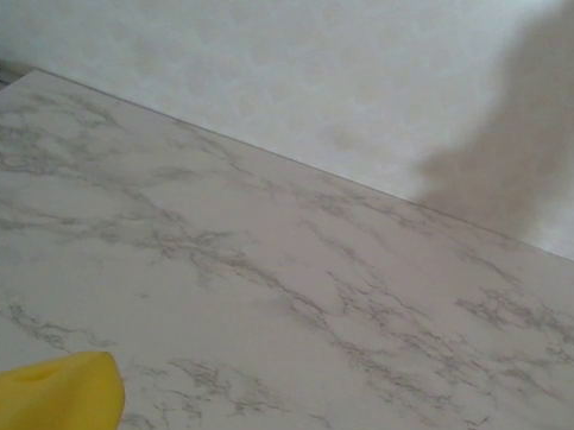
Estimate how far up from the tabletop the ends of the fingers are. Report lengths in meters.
0.257 m.
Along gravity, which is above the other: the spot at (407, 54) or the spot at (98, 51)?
The spot at (407, 54).
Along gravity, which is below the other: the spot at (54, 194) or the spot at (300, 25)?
The spot at (54, 194).
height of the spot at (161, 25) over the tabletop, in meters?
0.109 m.
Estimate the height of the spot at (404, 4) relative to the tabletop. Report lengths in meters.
0.230 m.
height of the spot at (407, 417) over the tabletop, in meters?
0.000 m.
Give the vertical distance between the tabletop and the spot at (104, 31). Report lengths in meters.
0.077 m.
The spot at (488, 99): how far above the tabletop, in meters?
0.172 m.
